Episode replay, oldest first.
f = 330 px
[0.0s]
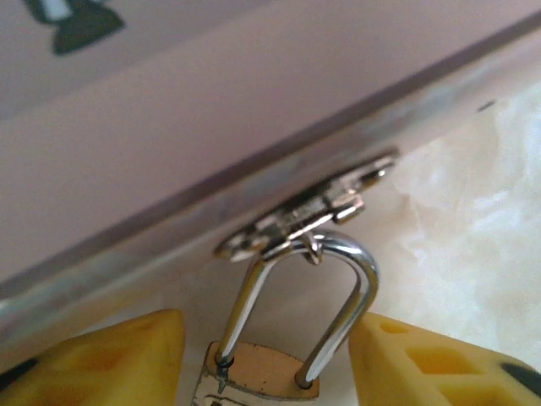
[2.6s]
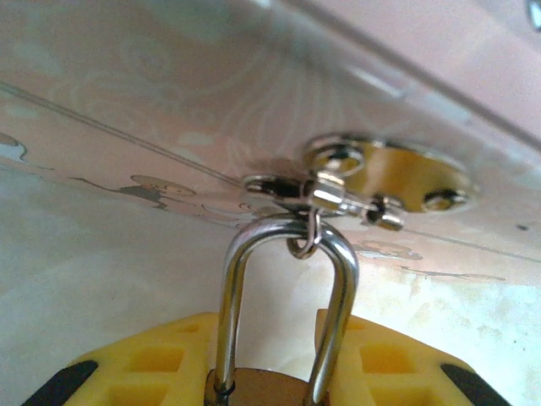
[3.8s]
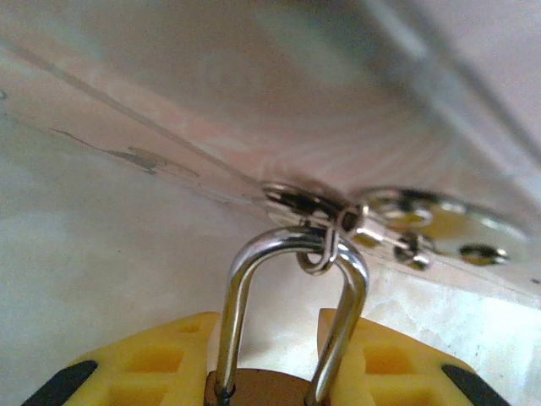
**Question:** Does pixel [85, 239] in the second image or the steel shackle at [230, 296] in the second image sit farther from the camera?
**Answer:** Pixel [85, 239] in the second image.

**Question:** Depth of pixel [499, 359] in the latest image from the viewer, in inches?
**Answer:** Roughly 8.2 inches.

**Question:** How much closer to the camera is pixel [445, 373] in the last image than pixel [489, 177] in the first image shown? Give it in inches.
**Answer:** 2.2 inches.

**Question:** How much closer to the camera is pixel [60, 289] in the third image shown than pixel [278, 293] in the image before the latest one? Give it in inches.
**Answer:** 1.2 inches.

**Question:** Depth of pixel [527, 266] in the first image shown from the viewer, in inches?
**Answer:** Roughly 4.4 inches.

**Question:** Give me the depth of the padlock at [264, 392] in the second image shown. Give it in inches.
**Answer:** Roughly 3.0 inches.

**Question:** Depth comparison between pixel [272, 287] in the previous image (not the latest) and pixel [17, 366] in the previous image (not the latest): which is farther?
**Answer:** Pixel [272, 287] in the previous image (not the latest).

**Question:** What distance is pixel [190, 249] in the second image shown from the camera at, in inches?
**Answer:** Roughly 4.0 inches.

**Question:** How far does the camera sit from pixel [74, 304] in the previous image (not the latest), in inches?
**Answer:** Roughly 3.4 inches.

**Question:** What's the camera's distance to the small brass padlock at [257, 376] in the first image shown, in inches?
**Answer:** Roughly 3.2 inches.

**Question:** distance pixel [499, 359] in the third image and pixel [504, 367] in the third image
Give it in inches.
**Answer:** Roughly 0.4 inches.

